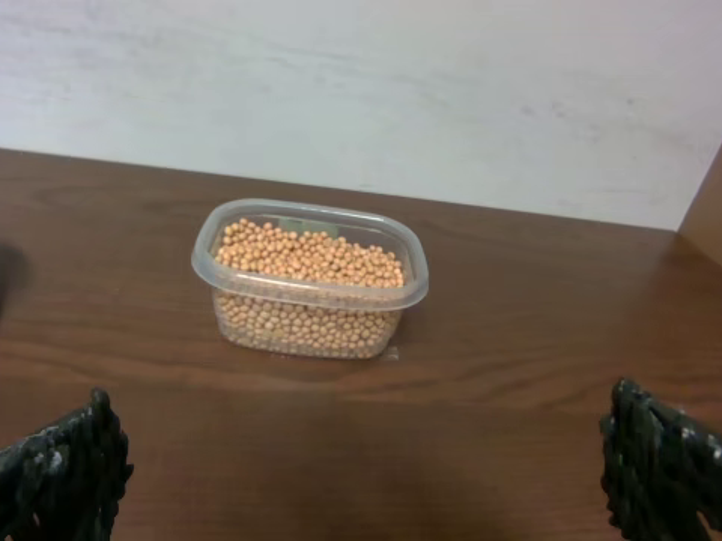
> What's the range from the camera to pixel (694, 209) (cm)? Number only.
69
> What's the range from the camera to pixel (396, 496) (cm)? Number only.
27
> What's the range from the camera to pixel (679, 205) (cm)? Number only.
69
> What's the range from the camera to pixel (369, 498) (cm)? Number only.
26
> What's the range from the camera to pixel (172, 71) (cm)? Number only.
53
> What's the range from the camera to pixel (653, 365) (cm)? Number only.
41
